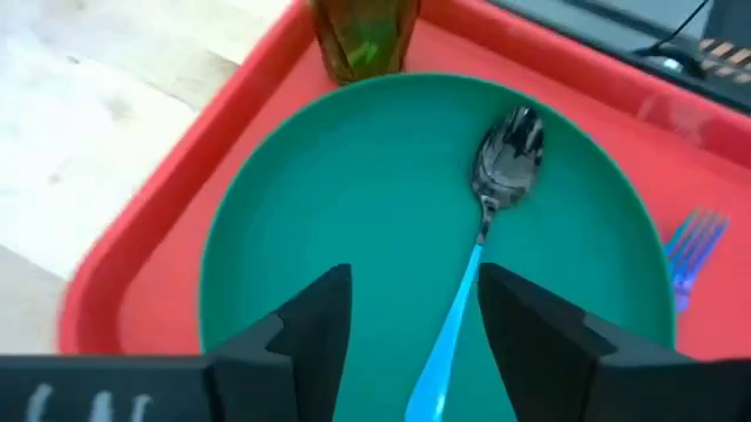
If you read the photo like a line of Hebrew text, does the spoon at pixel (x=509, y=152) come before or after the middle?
before
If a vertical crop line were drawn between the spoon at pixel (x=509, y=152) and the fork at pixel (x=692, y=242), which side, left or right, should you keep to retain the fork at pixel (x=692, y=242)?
right
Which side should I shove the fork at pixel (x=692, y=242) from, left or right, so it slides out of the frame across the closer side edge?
left
